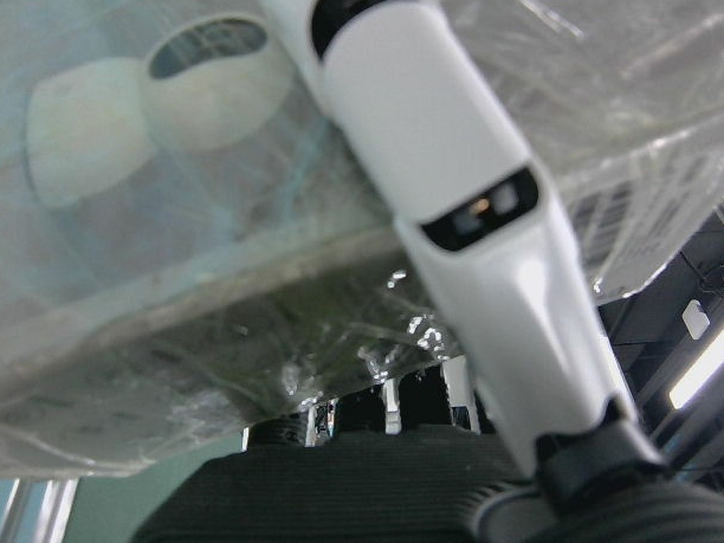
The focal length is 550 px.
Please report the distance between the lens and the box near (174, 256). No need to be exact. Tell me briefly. It's 13 cm away.
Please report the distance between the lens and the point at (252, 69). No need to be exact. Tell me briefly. It's 15 cm away.
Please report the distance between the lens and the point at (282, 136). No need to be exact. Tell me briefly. It's 14 cm away.
